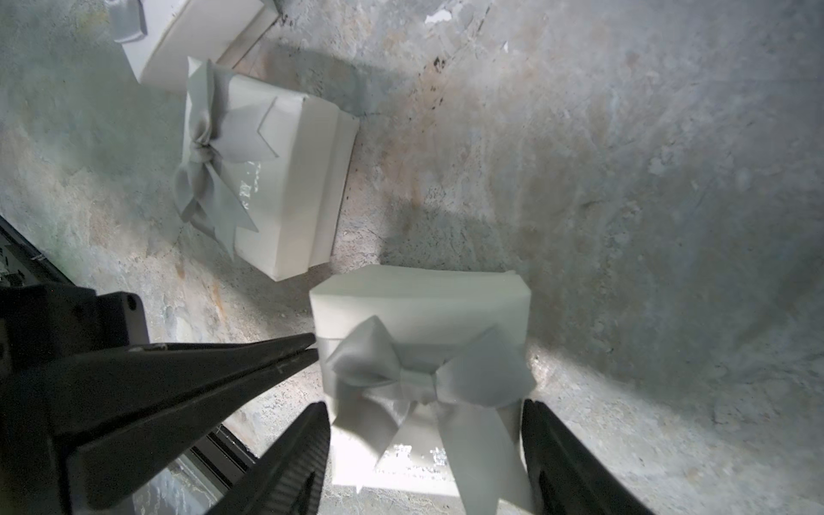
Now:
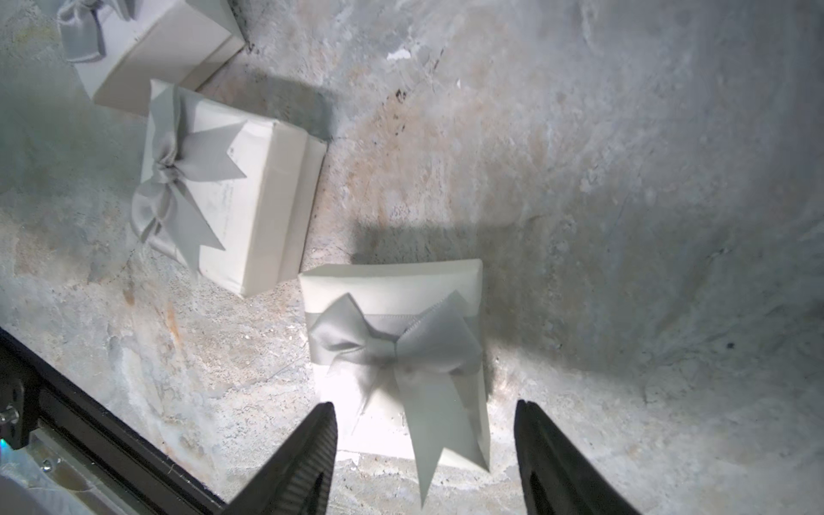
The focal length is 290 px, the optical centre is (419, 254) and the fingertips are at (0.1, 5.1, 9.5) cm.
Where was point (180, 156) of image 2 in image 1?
[215, 135]
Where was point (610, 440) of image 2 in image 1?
[664, 458]
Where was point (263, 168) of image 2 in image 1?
[292, 148]
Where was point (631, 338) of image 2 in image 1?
[701, 348]
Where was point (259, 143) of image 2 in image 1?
[289, 121]
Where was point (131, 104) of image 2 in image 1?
[172, 82]
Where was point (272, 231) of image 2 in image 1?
[302, 214]
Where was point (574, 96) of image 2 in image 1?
[650, 55]
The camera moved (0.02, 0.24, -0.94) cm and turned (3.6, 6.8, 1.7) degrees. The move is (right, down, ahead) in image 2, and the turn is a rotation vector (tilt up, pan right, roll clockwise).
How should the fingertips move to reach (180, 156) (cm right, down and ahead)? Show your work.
Match in image 1: (215, 135)
Lens distortion: small
Corrected for the turn = (215, 135) rotated by (-3.6, -6.8, -1.7) degrees = (161, 152)
Disparity in x = 161 - 180 = -19 px
Pixels from centre = 161 - 419 = -258 px
Depth = (focal length * move right - pixels from centre * move ahead) / disparity = (290 * 0.02 - (-258) * (-0.94)) / (-19) = (5.8 - 242.52) / (-19) = -236.72 / (-19) = 12.5 cm
Right of the camera: about -10.3 cm
Down from the camera: about -4.0 cm
Offset = (right, down, depth) - fingertips = (-10.3, -4.0, 12.5) - (0.1, 5.1, 9.5) = (-10.4, -9.1, 3.0) cm
Between the fingers? no
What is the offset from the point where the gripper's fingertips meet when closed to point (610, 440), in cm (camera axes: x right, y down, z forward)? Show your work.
Match in image 1: (664, 458)
Lens distortion: small
Corrected for the turn = (664, 458) rotated by (-3.6, -6.8, -1.7) degrees = (625, 460)
Disparity in y = 460 - 440 = 20 px
Pixels from centre = 460 - 254 = 206 px
Depth = (focal length * move down - pixels from centre * move ahead) / disparity = (290 * 0.24 - 206 * (-0.94)) / 20 = (69.6 - (-193.64)) / 20 = 263.24 / 20 = 13.2 cm
Right of the camera: about 8.7 cm
Down from the camera: about 7.9 cm
Offset = (right, down, depth) - fingertips = (8.7, 7.9, 13.2) - (0.1, 5.1, 9.5) = (8.6, 2.8, 3.7) cm
Between the fingers? no
